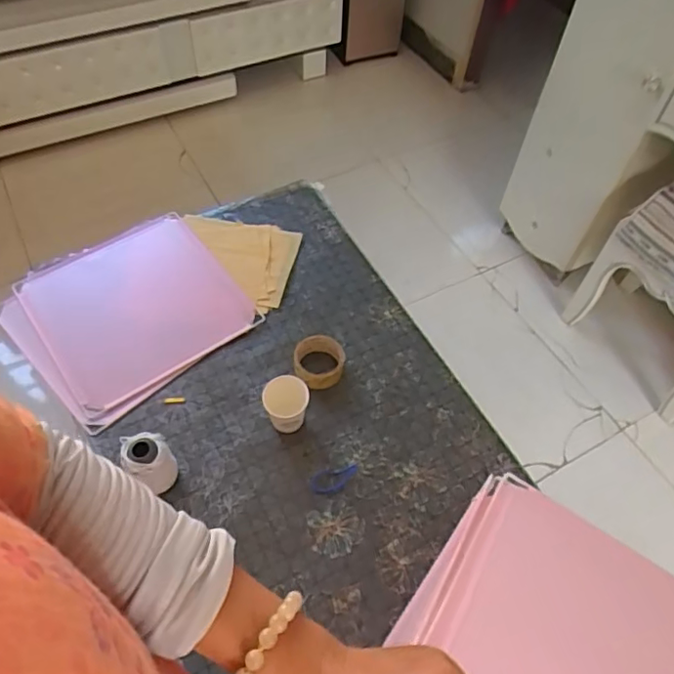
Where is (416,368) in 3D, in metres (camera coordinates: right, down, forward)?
(0.147, 0.059, 1.041)

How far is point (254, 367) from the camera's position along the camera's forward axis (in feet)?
3.35

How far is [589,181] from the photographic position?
151.3cm

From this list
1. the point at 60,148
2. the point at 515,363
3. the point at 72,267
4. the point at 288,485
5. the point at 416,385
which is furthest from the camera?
the point at 60,148

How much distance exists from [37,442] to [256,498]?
62.0 centimetres

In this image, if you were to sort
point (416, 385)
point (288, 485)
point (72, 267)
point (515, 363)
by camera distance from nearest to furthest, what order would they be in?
point (288, 485) → point (416, 385) → point (72, 267) → point (515, 363)

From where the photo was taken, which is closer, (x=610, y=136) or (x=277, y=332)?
(x=277, y=332)

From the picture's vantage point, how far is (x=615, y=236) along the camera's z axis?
4.625 feet

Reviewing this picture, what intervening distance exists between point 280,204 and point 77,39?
1162 mm

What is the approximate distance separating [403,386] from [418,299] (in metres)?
0.72

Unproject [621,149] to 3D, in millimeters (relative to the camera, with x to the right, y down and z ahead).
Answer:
(701, -461, 1384)

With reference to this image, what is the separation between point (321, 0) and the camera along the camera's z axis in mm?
2284

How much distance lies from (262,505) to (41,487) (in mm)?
625

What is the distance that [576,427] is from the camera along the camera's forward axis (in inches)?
59.06

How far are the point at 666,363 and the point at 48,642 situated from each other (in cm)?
187.6

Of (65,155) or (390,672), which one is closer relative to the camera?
(390,672)

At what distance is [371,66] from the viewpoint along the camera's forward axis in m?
2.63

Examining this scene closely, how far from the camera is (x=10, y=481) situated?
0.26m

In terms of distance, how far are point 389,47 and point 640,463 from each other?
210.9 centimetres

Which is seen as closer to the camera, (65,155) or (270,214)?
(270,214)

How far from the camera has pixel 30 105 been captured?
188.1cm

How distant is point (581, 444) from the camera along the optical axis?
1472mm

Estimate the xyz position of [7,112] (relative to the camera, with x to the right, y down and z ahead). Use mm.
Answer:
(-1092, -743, 1863)
